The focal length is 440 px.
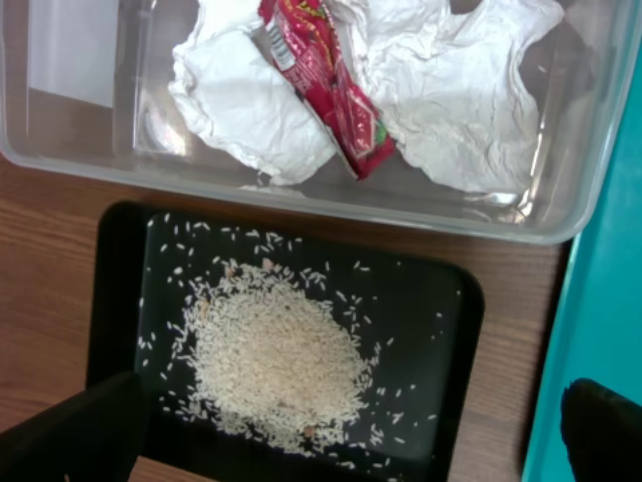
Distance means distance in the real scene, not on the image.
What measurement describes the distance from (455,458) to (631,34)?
280 mm

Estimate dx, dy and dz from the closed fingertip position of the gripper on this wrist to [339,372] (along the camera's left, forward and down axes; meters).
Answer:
(-0.007, 0.224, 0.063)

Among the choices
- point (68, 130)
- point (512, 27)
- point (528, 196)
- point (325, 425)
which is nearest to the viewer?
point (512, 27)

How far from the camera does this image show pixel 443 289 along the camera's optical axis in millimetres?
293

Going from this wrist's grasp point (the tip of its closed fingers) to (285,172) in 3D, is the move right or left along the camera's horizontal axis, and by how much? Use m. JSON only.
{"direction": "left", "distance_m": 0.030}

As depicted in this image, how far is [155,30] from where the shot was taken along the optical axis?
13.01 inches

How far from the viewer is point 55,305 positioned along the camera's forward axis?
1.295 feet

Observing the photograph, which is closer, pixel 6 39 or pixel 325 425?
pixel 6 39

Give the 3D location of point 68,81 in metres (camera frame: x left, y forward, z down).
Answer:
(0.160, 0.290, -0.102)

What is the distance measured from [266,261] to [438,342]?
5.37 inches

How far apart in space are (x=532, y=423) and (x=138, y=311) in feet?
1.015

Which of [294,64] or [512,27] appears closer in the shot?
[512,27]

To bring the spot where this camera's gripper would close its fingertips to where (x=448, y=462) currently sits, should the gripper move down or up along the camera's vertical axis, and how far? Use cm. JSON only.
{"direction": "down", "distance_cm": 12.1}

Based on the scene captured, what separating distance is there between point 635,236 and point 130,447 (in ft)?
0.948

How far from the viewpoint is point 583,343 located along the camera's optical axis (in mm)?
268

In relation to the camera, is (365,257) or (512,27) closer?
(512,27)

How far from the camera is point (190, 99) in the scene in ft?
1.015

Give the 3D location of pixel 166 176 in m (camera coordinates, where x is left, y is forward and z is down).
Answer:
(0.114, 0.334, -0.048)

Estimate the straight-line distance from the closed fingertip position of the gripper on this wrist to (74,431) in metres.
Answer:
0.052

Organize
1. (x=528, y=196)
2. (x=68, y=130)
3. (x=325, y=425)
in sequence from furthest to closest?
(x=325, y=425) > (x=68, y=130) > (x=528, y=196)

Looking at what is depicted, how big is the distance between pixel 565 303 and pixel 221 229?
24.5 cm

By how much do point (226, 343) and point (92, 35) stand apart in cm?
23.4

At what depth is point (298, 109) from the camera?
28.7cm

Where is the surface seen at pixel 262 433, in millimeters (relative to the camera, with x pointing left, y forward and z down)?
(45, 343, 150)

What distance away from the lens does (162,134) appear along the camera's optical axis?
13.48 inches

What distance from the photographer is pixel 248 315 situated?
336 mm

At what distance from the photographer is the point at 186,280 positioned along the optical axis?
1.144ft
